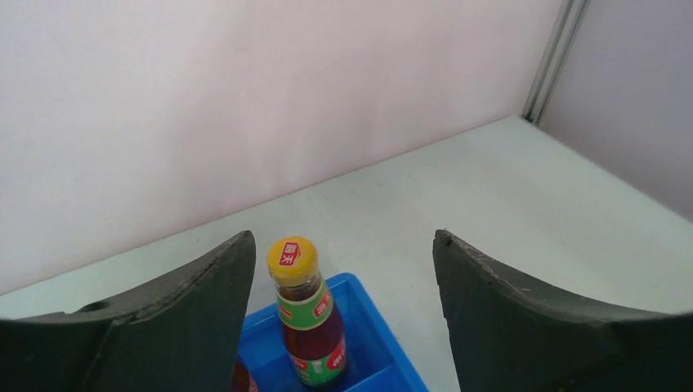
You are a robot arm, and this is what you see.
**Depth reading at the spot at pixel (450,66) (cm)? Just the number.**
55.1

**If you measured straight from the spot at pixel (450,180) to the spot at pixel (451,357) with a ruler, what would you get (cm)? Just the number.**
28.0

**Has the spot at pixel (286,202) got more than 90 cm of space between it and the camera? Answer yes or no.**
No.

